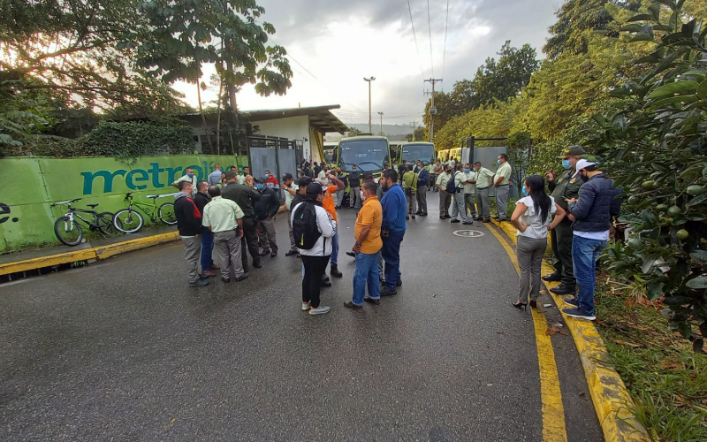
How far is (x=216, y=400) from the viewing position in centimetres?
263

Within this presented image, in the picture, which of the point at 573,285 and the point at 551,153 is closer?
the point at 573,285

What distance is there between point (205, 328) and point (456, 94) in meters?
45.0

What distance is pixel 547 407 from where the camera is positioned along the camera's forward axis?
240 centimetres

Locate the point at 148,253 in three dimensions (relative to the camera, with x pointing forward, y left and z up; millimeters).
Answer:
(7180, 4442, -700)

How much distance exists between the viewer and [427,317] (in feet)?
12.5

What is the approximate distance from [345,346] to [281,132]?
61.1 ft

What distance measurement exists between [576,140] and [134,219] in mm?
10550

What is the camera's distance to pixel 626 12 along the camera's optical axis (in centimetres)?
804

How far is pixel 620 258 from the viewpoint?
5.06ft

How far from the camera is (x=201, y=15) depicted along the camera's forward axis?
31.1ft

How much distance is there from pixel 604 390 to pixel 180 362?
11.6 ft

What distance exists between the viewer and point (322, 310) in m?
4.01

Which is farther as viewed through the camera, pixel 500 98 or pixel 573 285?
pixel 500 98

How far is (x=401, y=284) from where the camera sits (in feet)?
15.9

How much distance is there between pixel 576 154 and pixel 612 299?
1814 mm

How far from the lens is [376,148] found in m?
13.6

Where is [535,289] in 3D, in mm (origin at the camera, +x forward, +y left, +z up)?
(3871, -2126, -802)

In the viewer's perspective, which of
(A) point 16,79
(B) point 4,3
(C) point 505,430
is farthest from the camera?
(A) point 16,79

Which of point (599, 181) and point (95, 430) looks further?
point (599, 181)

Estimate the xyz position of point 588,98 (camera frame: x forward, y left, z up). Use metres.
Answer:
(10.09, -7.16, 3.73)

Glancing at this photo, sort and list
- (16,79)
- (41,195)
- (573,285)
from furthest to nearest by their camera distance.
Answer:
1. (16,79)
2. (41,195)
3. (573,285)

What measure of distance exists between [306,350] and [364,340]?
60 cm
